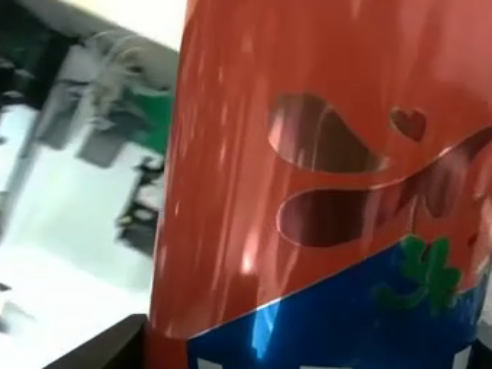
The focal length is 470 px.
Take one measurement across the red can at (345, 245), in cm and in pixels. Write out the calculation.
Real span: about 5.4 cm
Opposite edges: (162, 222), (489, 264)
Span in pixels = sqrt((489 - 162)^2 + (264 - 222)^2) = 330 px
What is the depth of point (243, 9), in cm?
6.6
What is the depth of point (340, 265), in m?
0.066
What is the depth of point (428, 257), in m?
0.068
